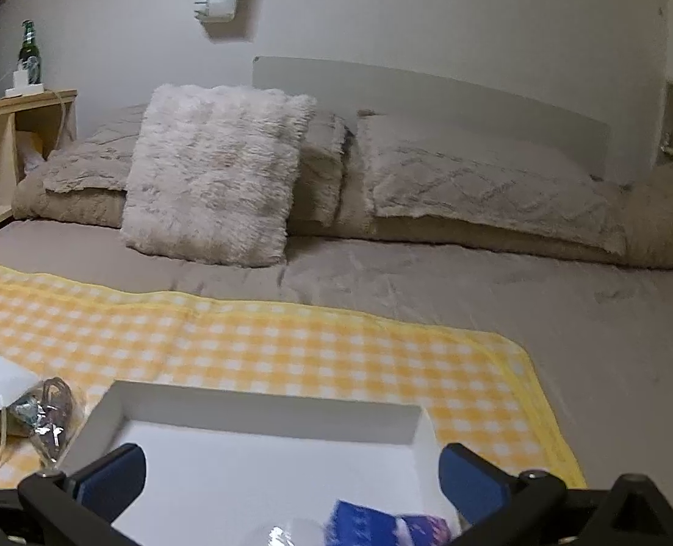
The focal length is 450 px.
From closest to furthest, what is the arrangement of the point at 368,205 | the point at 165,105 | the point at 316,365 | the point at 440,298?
the point at 316,365
the point at 440,298
the point at 165,105
the point at 368,205

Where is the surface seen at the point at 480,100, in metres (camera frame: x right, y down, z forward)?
(0.437, -0.527, 1.258)

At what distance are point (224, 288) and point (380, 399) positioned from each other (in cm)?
34.5

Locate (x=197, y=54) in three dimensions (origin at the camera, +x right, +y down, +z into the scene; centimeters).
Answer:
(-38.2, -64.7, 116.8)

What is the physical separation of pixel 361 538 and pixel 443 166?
89.4 cm

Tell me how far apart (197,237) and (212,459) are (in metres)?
0.50

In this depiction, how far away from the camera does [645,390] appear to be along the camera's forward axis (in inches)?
22.06

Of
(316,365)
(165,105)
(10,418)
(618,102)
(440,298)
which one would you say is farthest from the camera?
(618,102)

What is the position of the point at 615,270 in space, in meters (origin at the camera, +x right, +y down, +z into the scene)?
(0.720, -0.031, 1.013)

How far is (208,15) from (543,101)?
1.01 metres

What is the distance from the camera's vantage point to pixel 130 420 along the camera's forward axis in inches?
16.53

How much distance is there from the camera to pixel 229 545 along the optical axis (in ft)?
0.99

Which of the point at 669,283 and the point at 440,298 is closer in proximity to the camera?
the point at 440,298

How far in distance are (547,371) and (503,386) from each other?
9.5 centimetres

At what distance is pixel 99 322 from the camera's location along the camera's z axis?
596mm

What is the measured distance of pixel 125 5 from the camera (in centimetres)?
107.9

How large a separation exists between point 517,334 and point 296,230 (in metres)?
0.52

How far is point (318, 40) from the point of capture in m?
1.18

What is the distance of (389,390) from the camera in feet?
1.73

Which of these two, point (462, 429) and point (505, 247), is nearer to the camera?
point (462, 429)

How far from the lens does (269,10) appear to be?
44.58 inches

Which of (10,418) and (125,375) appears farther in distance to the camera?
(125,375)

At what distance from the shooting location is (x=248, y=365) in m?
0.54
